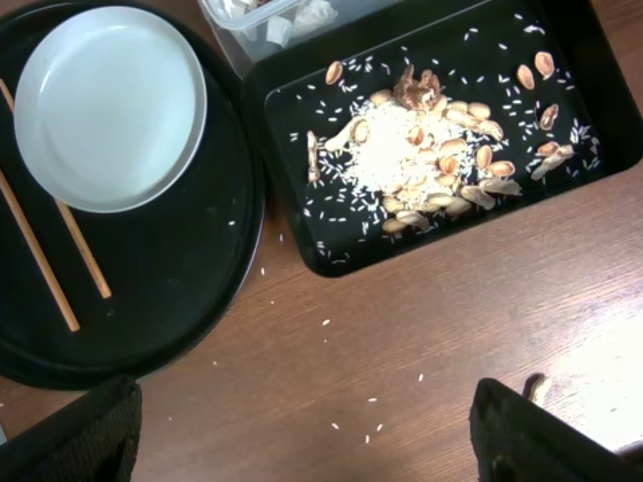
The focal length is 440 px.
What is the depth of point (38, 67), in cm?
40.5
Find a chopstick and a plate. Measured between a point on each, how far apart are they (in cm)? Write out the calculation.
Chopstick: pixel (63, 209), depth ≈ 40.9 cm
Plate: pixel (111, 101), depth ≈ 40.9 cm
Difference in the image plane ≈ 11.2 cm
Depth difference = 40.9 - 40.9 = 0.0 cm
Straight-line distance = √(difference in the image plane² + depth difference²) = √(11.2² + 0.0²) = 11.2 cm
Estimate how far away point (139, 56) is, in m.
0.405
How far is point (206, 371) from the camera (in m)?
0.393
